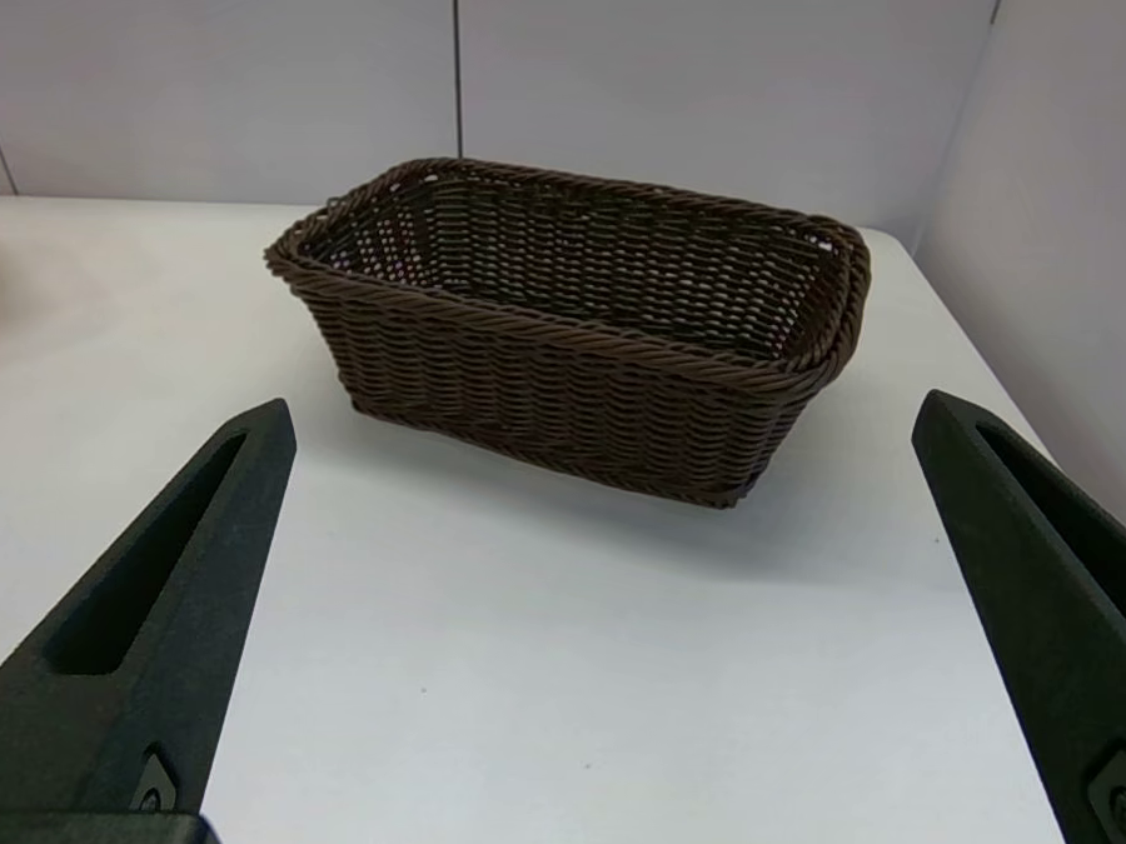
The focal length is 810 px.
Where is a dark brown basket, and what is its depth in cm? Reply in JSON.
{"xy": [584, 358], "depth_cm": 34.4}
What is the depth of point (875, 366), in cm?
49.0
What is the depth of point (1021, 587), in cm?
9.2
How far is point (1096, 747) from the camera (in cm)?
7.9
